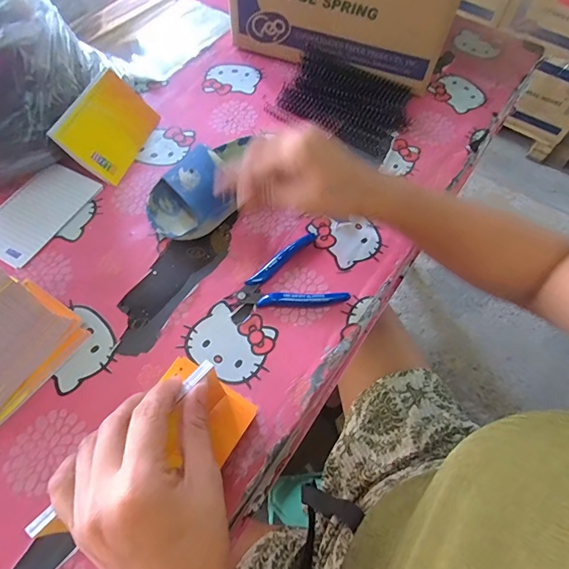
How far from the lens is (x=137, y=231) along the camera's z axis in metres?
0.45

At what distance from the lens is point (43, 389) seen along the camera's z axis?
360 mm

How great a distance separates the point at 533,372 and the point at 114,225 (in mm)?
1341

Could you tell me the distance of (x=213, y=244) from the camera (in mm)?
442

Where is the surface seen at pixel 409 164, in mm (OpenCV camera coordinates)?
(161, -155, 507)

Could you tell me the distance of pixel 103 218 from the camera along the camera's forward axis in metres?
0.46

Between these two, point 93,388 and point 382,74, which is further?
point 382,74

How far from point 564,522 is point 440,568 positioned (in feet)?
0.20

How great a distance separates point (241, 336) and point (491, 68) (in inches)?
22.65

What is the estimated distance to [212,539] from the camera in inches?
7.91

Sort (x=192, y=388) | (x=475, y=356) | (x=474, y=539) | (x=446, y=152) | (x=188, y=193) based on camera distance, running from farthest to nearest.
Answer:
(x=475, y=356) > (x=446, y=152) > (x=188, y=193) > (x=192, y=388) > (x=474, y=539)

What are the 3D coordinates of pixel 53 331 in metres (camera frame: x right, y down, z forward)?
(-0.205, 0.041, 0.351)

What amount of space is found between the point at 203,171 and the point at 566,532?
1.311 ft

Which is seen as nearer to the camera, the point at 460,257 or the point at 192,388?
the point at 192,388

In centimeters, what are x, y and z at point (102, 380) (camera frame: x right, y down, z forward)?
(-16.9, 8.9, 36.7)

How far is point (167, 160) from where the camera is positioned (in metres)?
0.50

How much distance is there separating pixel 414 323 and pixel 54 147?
1.19 m

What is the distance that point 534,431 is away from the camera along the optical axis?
0.707 ft

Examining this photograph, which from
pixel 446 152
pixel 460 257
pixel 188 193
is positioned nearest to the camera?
pixel 460 257

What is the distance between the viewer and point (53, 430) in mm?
345

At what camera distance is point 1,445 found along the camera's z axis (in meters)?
0.34

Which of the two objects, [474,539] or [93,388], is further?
[93,388]

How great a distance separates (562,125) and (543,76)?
225mm
